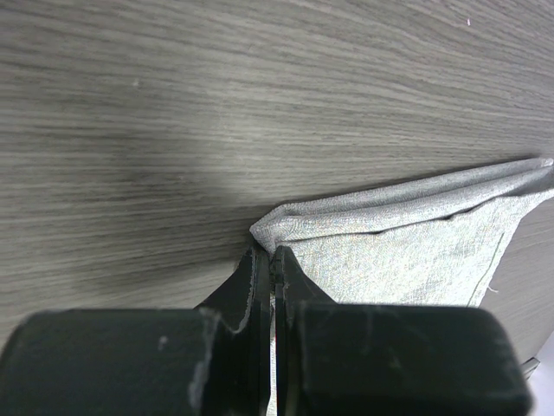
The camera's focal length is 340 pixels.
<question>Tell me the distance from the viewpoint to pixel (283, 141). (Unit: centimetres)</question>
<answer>It's 13.5 cm away.</answer>
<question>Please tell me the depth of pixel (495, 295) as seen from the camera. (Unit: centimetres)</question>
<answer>I'd say 35.6 cm.</answer>
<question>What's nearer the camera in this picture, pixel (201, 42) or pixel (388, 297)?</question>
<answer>Pixel (201, 42) sits closer.</answer>
